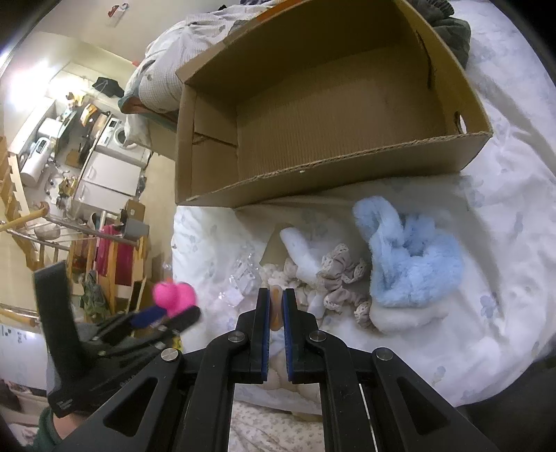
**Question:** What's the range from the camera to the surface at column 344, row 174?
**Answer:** ~15.0 cm

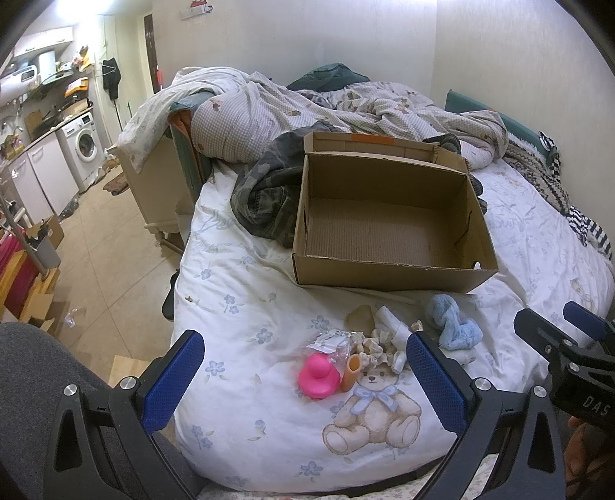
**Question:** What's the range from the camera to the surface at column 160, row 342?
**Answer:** ~74.0 cm

